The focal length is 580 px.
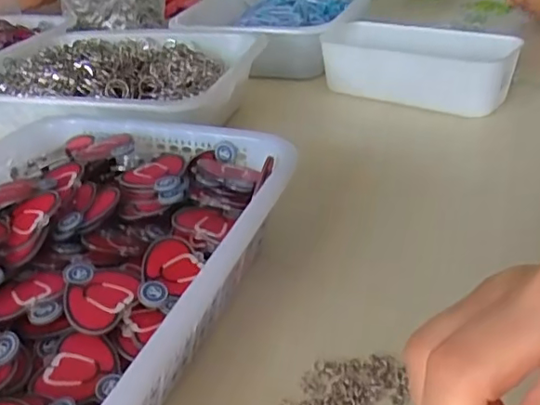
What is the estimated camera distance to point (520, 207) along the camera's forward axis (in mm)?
645

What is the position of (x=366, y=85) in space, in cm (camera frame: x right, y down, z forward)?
(11.3, -13.9, 70.0)

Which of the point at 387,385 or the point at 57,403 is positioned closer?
the point at 57,403

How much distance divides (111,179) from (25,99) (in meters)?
0.197

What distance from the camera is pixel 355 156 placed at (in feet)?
2.127

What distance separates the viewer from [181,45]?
0.715 m

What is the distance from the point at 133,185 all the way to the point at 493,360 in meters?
0.307

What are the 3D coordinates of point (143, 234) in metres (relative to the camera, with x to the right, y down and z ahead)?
(-0.091, 0.023, 0.407)

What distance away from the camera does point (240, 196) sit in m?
0.414

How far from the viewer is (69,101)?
557 mm

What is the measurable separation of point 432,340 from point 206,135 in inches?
12.58

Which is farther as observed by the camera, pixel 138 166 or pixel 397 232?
pixel 397 232

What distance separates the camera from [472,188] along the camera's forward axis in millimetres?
642

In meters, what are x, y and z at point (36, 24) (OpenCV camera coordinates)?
(-0.370, -0.283, 0.882)

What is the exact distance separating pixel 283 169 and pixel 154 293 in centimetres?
13.1

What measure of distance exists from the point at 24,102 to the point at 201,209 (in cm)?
28.1

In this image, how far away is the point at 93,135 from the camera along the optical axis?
50.5cm

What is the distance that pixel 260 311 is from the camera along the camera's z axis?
43.7cm

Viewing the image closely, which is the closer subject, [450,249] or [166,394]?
[166,394]

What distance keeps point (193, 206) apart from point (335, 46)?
35.6cm

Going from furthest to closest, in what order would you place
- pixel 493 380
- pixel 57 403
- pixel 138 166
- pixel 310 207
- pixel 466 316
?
pixel 310 207
pixel 138 166
pixel 57 403
pixel 466 316
pixel 493 380

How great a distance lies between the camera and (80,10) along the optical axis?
88.0cm

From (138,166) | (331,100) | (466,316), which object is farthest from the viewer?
(331,100)
